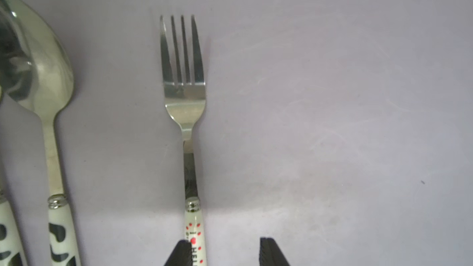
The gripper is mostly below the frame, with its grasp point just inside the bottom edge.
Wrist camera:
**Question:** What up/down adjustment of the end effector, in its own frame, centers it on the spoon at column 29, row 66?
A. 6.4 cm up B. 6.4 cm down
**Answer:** A

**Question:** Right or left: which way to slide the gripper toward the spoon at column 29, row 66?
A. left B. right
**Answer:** A

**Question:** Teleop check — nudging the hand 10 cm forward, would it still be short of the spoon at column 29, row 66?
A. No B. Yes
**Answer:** A

